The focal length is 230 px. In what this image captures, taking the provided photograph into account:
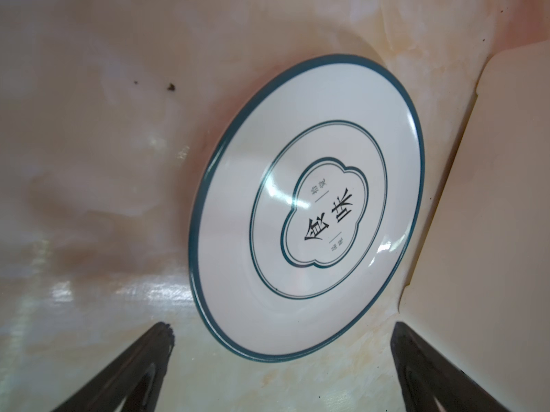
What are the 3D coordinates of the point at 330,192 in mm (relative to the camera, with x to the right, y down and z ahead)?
(38, -9, 156)

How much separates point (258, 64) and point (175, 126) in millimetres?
49

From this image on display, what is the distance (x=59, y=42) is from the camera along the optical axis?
3.09 inches

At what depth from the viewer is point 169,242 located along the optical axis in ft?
0.378

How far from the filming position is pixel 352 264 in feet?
0.633

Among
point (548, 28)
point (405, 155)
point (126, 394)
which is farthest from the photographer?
point (548, 28)

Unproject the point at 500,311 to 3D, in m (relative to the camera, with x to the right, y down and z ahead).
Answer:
(0.185, 0.081, 0.185)

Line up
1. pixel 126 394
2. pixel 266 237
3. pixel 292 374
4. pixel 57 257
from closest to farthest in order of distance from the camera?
pixel 126 394 < pixel 57 257 < pixel 266 237 < pixel 292 374

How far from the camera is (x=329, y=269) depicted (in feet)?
0.588

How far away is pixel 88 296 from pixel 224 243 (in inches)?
2.44

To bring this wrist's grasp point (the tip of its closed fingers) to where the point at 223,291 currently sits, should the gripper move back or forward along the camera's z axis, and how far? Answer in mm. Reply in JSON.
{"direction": "forward", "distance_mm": 30}

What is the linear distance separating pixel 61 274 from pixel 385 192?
0.202m

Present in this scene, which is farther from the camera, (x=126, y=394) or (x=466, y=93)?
(x=466, y=93)

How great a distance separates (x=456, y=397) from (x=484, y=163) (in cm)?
21.8

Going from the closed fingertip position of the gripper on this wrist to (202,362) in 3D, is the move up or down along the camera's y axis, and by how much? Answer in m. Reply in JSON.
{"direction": "down", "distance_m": 0.042}

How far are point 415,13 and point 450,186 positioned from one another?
15.1 centimetres

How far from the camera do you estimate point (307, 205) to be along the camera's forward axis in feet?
0.487

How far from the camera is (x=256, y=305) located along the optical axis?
0.147 metres

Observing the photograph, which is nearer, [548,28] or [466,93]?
[466,93]

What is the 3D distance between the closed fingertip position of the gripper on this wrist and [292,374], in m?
0.135

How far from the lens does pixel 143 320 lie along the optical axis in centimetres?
12.0

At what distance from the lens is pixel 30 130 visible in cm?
8.1

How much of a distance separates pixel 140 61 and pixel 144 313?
0.109 meters

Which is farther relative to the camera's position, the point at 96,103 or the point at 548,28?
the point at 548,28

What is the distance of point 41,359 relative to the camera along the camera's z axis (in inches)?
4.04

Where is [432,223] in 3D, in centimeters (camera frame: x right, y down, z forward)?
(16.7, 1.7, 23.9)

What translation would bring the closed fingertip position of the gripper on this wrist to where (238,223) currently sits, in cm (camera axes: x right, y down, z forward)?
(-2.1, -4.1, 3.1)
